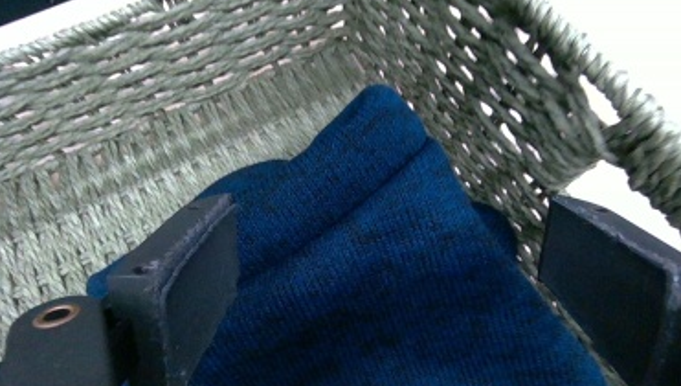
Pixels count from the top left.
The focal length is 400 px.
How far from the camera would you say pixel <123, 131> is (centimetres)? The camera is 21.6cm from pixel <123, 131>.
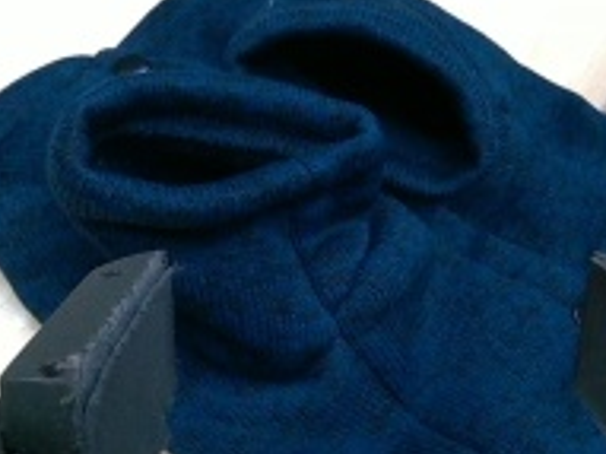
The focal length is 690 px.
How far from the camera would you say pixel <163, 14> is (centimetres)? The camera is 25.5cm from pixel <163, 14>.
